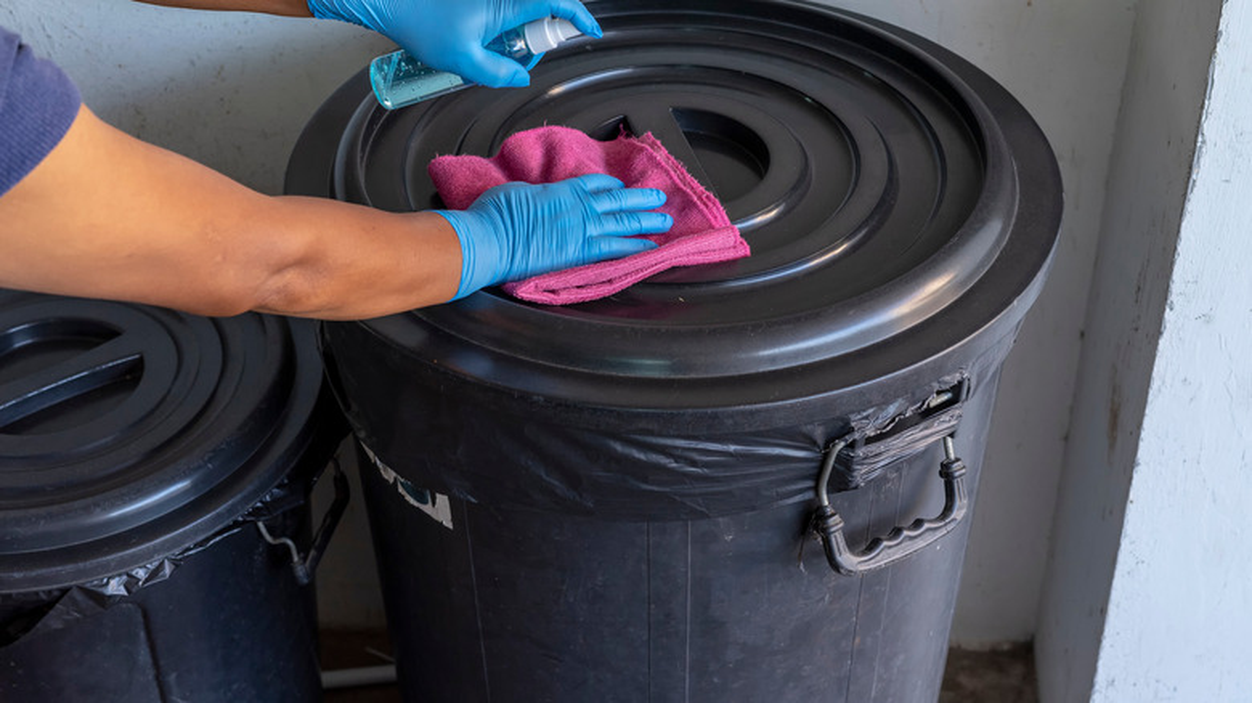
[request] Width of the trash can handle at (896, 535) please. Measure in feet. Digits only.
[reply] 0.4
[request] What's your best estimate of how long the spray bottle is? Measure in feet. Digits only.
[reply] 0.6
[request] how long is the thing, the pink microfiber cloth
Measure in feet. Digits only.
[reply] 0.9
